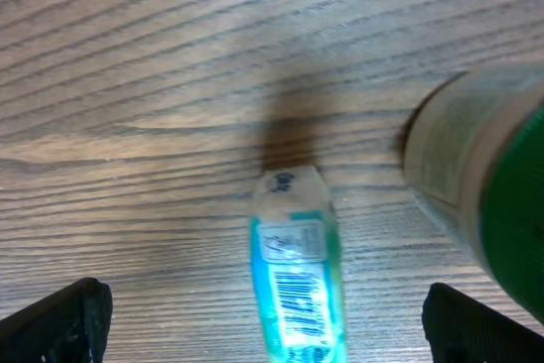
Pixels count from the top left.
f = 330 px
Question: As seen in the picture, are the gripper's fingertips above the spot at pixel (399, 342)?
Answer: yes

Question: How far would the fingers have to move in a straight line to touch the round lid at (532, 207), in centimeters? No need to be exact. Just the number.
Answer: 7

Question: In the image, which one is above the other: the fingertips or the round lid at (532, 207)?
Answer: the round lid at (532, 207)

